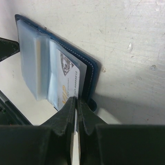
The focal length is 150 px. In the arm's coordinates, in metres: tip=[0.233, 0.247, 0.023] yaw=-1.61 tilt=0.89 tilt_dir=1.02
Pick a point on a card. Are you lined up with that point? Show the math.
Card: at (70, 81)
Going straight down, the gripper lands at: (87, 94)
Error right in the picture ~ -0.009 m
Error up in the picture ~ 0.019 m
Picture right, in the arm's axes = (cos(yaw), sin(yaw)) = (cos(-1.61), sin(-1.61)) = (-0.039, -0.999)
Picture up, in the arm's axes = (-sin(yaw), cos(yaw)) = (0.999, -0.039)
Move = error right * picture right + error up * picture up = -0.009 * (-0.039, -0.999) + 0.019 * (0.999, -0.039) = (0.019, 0.008) m
New position = tip + move = (0.233, 0.247) + (0.019, 0.008) = (0.252, 0.255) m
Distance to move = sqrt(0.019**2 + 0.008**2) = 0.021 m
Lined up (within 0.02 m)? 0.021 >= 0.02, so no
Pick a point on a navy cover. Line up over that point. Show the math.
Navy cover: at (92, 73)
Going straight down, the gripper lands at: (87, 94)
Error right in the picture ~ 0.011 m
Error up in the picture ~ 0.029 m
Picture right, in the arm's axes = (cos(yaw), sin(yaw)) = (cos(-1.61), sin(-1.61)) = (-0.039, -0.999)
Picture up, in the arm's axes = (-sin(yaw), cos(yaw)) = (0.999, -0.039)
Move = error right * picture right + error up * picture up = 0.011 * (-0.039, -0.999) + 0.029 * (0.999, -0.039) = (0.029, -0.012) m
New position = tip + move = (0.233, 0.247) + (0.029, -0.012) = (0.262, 0.235) m
Distance to move = sqrt(0.029**2 + (-0.012)**2) = 0.031 m
Lined up before moving (within 0.02 m)? 0.031 >= 0.02, so no
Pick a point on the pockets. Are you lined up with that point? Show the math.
Pockets: at (32, 58)
Going straight down, the gripper lands at: (87, 94)
Error right in the picture ~ -0.083 m
Error up in the picture ~ 0.024 m
Picture right, in the arm's axes = (cos(yaw), sin(yaw)) = (cos(-1.61), sin(-1.61)) = (-0.039, -0.999)
Picture up, in the arm's axes = (-sin(yaw), cos(yaw)) = (0.999, -0.039)
Move = error right * picture right + error up * picture up = -0.083 * (-0.039, -0.999) + 0.024 * (0.999, -0.039) = (0.027, 0.082) m
New position = tip + move = (0.233, 0.247) + (0.027, 0.082) = (0.260, 0.329) m
Distance to move = sqrt(0.027**2 + 0.082**2) = 0.086 m
Lined up (within 0.02 m)? 0.086 >= 0.02, so no
